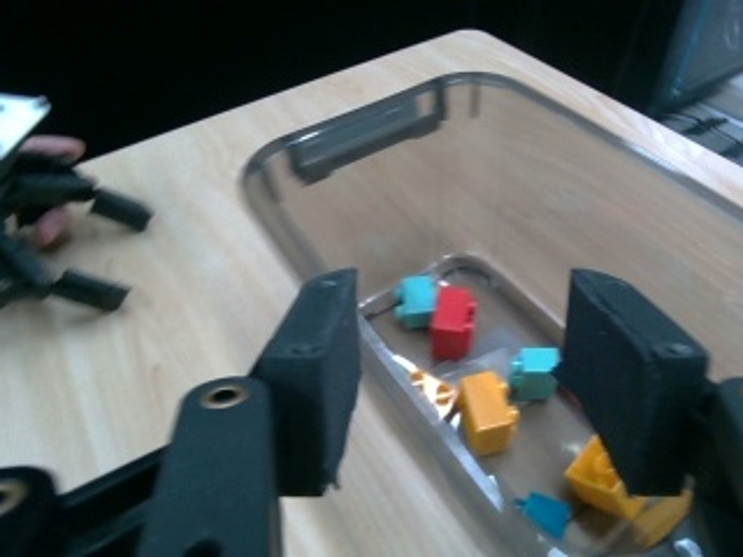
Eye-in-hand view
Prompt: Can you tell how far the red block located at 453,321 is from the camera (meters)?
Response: 0.289 m.

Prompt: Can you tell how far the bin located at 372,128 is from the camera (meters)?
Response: 0.274 m.

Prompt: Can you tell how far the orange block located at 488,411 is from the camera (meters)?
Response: 0.250 m.

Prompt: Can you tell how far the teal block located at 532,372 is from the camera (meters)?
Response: 0.266 m.

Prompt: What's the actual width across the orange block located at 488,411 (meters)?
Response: 0.028 m.

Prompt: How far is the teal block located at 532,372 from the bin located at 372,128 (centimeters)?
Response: 15.6 cm.

